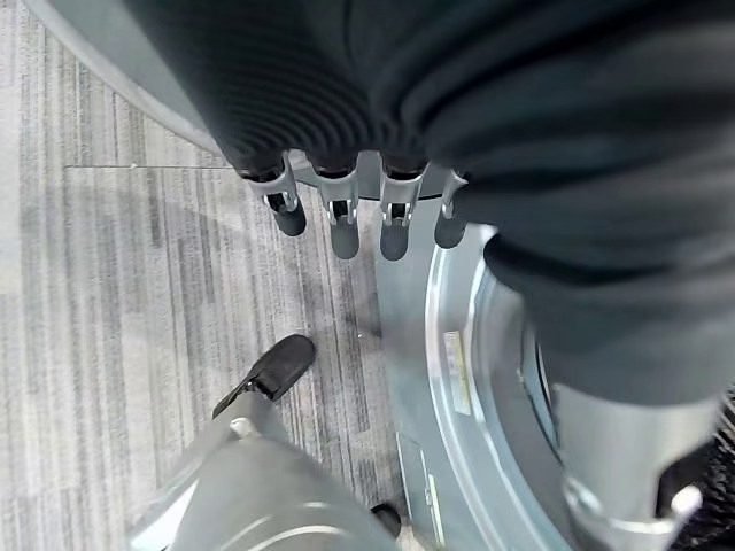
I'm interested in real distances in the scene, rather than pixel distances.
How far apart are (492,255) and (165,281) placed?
601 mm

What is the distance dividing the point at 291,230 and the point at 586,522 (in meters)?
0.157

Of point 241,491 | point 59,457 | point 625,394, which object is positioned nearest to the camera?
point 625,394

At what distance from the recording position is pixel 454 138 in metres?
0.058

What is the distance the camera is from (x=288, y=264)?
60.3cm

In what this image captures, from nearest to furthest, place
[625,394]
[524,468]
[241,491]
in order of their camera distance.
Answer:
[625,394] → [241,491] → [524,468]

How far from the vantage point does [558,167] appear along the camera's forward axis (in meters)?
0.050

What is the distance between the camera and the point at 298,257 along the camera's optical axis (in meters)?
0.608

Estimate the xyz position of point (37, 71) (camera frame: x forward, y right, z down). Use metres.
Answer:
(0.529, -0.505, -0.336)

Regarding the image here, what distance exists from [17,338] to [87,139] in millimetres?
308

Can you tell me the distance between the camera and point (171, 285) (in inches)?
22.09

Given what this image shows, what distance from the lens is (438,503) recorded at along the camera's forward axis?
479mm

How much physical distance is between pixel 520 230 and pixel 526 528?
1.150ft

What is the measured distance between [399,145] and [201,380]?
1.913 ft

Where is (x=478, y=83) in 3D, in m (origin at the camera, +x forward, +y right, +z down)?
(0.049, 0.014, -0.029)

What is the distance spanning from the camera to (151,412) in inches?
21.52

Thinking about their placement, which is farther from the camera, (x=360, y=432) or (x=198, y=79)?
(x=360, y=432)

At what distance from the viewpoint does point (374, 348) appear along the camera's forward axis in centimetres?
63.2

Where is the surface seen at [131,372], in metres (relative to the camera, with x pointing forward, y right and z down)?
(0.545, -0.368, 0.115)

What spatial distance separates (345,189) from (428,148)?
0.296 ft

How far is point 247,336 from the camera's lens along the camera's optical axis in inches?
22.77

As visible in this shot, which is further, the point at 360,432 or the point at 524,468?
the point at 360,432
